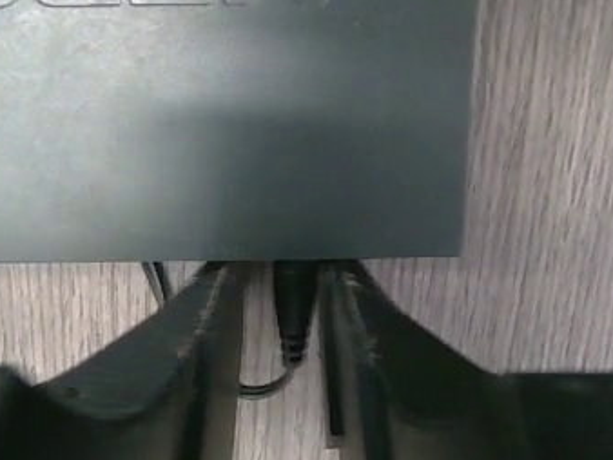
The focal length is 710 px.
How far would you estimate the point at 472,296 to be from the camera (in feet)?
0.52

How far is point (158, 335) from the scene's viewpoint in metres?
0.10

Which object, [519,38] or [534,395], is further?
[519,38]

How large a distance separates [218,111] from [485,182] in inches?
2.45

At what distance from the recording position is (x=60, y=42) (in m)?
0.11

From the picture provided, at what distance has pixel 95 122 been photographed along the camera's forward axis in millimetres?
117

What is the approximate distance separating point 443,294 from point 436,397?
3.34 inches

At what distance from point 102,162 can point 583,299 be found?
0.351 feet

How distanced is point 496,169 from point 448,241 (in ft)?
0.10

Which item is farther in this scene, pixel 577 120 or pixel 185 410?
pixel 577 120

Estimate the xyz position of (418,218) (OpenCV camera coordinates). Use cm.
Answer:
(2.0, -0.2, 12.5)

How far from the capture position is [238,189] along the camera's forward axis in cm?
12.2

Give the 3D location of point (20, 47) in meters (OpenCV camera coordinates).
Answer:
(-0.046, -0.030, 0.112)

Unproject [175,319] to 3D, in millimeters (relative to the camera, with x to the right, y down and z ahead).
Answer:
(-19, 13, 103)

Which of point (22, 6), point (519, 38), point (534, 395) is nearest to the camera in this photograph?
point (534, 395)

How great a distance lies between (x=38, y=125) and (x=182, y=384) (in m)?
0.06

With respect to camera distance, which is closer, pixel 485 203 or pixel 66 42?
pixel 66 42

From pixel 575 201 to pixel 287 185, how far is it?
67 millimetres

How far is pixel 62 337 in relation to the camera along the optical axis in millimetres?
161

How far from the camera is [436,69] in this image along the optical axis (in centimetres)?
11.7

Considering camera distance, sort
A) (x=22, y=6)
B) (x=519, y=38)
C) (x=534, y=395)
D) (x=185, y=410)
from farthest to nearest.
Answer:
1. (x=519, y=38)
2. (x=22, y=6)
3. (x=185, y=410)
4. (x=534, y=395)

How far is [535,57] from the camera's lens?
0.14 meters

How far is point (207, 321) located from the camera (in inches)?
4.09
